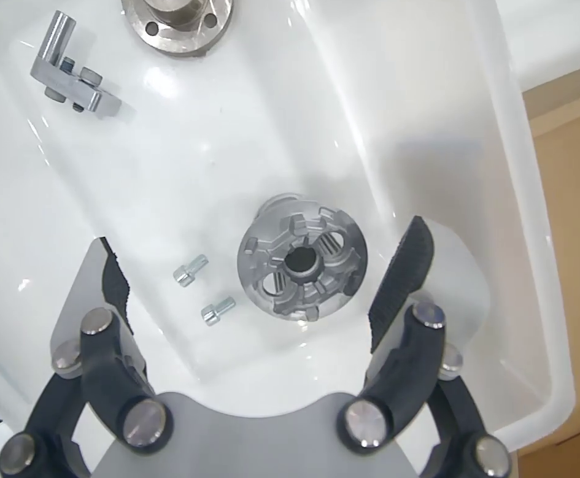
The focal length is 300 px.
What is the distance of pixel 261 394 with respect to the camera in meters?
0.24

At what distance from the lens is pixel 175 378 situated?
223 mm

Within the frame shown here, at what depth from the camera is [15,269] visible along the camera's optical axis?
0.592 feet

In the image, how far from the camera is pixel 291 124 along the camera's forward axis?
16.9 centimetres

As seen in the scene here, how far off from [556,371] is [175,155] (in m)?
0.20

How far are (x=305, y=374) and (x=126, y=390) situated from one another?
185mm

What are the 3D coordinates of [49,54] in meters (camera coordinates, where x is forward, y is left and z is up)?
(0.128, 0.123, 0.092)

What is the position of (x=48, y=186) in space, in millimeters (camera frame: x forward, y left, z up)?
(168, 149, 30)

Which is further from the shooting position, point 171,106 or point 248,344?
point 248,344

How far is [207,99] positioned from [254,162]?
0.05m

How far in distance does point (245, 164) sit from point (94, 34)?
0.365 feet

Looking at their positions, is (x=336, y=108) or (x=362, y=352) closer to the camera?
(x=336, y=108)

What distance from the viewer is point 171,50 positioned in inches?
5.57

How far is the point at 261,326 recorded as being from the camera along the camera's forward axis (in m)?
0.21

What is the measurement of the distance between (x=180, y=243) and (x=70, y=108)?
0.339 feet

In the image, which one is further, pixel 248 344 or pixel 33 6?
pixel 248 344

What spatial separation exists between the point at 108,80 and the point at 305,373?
0.24 m

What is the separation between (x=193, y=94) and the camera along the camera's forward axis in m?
0.16

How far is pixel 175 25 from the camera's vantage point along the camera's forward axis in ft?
0.45

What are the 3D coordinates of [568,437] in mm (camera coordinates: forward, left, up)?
(283, -259, -186)

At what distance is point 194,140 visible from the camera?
0.17 m
